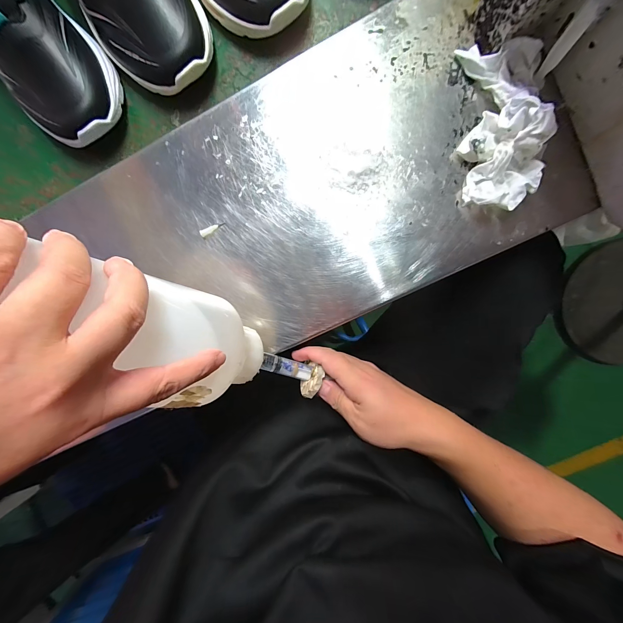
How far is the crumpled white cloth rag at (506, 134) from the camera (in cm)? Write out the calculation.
Edges: (510, 40), (512, 210)
True span ≈ 13.7 cm
Span in the image = sqrt((512 - 510)^2 + (210 - 40)^2) = 170 px
Focal length ≈ 280 px
Depth = focal length * true span / span in the image = 280 * 13.7 / 170 = 22.6 cm
